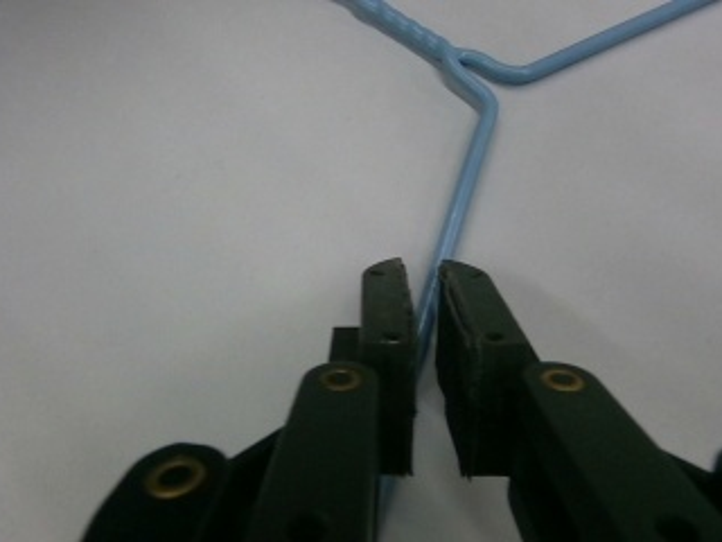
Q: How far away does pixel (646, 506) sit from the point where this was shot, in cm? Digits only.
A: 4.4
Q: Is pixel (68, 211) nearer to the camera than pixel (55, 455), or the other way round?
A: pixel (55, 455)
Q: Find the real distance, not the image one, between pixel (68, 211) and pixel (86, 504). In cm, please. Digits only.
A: 7.2
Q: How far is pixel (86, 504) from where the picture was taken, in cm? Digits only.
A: 10.6
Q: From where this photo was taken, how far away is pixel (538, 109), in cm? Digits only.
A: 12.8
